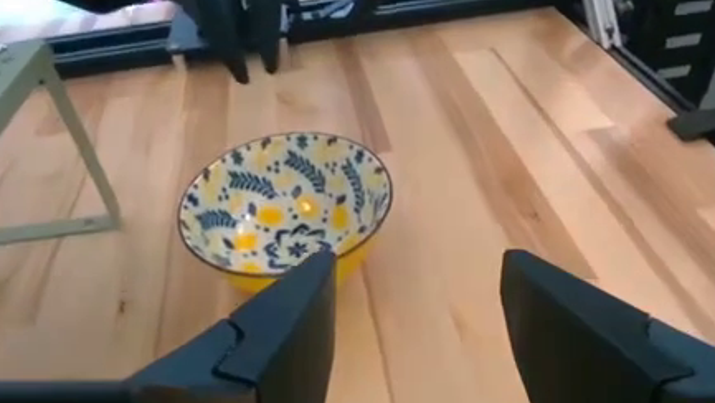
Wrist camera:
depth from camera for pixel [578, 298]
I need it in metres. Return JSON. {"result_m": 0.081}
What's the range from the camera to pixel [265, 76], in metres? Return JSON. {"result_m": 0.528}
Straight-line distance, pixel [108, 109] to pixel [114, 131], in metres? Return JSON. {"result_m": 0.042}
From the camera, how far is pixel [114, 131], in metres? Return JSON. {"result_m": 0.478}
